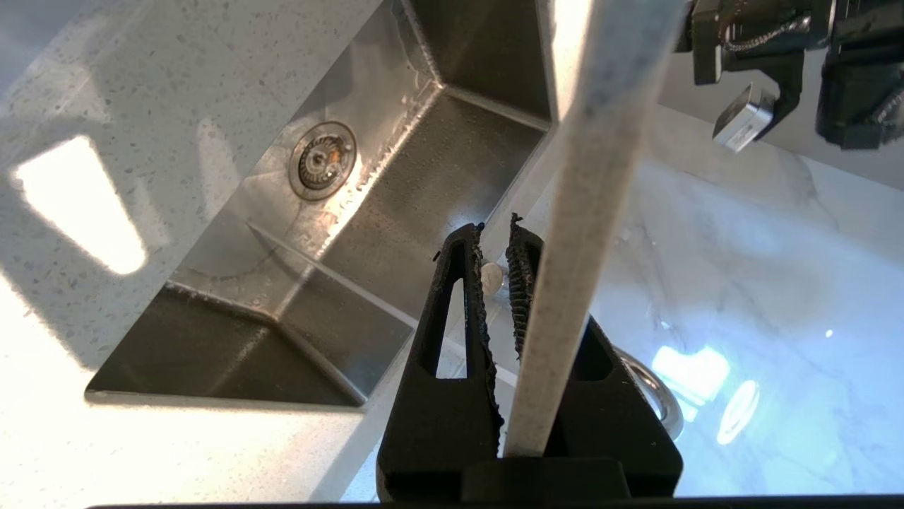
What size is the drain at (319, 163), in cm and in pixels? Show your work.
True span ≈ 11.6 cm
Endpoints: (303, 197), (340, 123)
Span in the image = √((340 − 303)² + (197 − 123)²) = 83 px
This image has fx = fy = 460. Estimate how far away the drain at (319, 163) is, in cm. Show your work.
Distance = focal length × true span / span in the image = 460 × 11.6 / 83 = 64.3 cm
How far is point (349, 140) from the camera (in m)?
0.67
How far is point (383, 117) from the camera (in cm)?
70.1
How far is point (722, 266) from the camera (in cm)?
68.9
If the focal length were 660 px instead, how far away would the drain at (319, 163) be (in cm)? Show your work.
Distance = focal length × true span / span in the image = 660 × 11.6 / 83 = 92.2 cm
